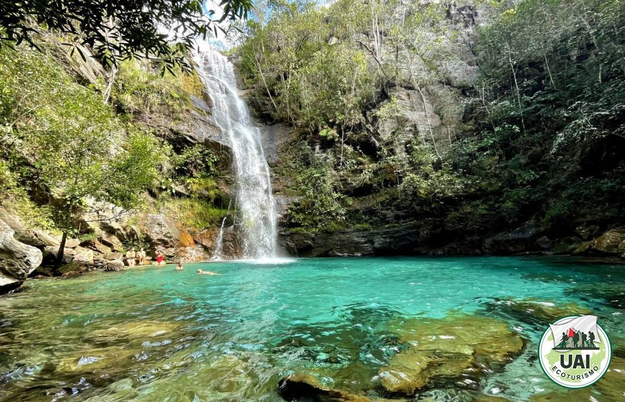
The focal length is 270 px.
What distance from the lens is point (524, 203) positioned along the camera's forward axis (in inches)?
523

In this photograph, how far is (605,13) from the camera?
12789 mm

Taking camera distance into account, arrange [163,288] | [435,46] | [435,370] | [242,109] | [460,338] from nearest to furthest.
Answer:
1. [435,370]
2. [460,338]
3. [163,288]
4. [435,46]
5. [242,109]

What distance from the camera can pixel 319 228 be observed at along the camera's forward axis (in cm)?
1638

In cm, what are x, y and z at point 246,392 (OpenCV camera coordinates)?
(-63, 183, 260)

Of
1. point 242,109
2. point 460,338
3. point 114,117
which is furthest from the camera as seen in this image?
point 242,109

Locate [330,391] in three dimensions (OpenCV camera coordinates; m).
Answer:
(0.16, 1.67, 2.39)

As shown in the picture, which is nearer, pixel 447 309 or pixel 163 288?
pixel 447 309

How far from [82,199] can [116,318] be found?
6.12 m

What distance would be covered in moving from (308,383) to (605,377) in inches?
107

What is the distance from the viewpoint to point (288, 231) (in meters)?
16.5

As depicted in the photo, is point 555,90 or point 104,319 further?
point 555,90

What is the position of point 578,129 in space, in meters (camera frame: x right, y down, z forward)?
(10.43, -2.81, 10.70)

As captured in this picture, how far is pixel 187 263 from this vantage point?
13.3 meters

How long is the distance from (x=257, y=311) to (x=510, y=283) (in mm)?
6503

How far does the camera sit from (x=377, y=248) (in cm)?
1584

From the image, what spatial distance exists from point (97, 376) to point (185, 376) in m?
0.92

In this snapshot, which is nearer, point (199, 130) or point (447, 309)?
point (447, 309)

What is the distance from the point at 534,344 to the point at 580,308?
230cm

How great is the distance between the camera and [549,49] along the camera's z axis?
1603 centimetres

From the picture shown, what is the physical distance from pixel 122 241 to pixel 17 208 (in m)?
4.30

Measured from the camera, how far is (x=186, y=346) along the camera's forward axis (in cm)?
361

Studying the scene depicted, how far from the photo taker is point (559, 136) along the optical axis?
36.3ft
